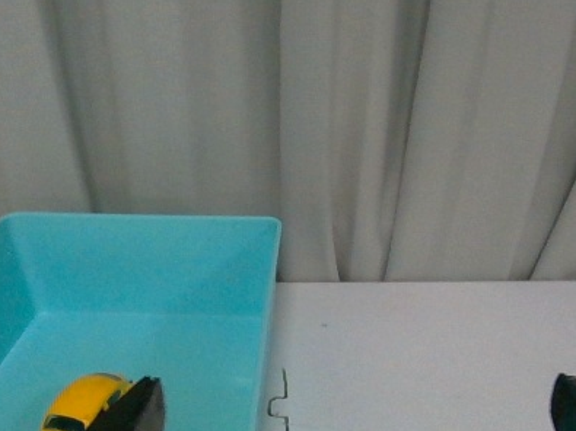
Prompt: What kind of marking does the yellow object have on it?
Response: Dark bands

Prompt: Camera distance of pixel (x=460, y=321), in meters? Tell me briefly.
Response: Pixel (x=460, y=321) sits 0.545 metres from the camera.

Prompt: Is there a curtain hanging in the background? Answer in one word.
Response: Yes

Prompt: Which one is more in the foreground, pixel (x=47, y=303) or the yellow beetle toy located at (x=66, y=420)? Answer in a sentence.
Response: Of pixel (x=47, y=303) and the yellow beetle toy located at (x=66, y=420), the shallower in depth is the yellow beetle toy located at (x=66, y=420).

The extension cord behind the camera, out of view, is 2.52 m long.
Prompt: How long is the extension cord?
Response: The extension cord is 2.52 m long.

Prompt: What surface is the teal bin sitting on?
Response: A white tabletop

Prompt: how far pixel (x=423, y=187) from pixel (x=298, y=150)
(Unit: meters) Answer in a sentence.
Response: A straight line from pixel (x=423, y=187) to pixel (x=298, y=150) would be 0.122 metres long.

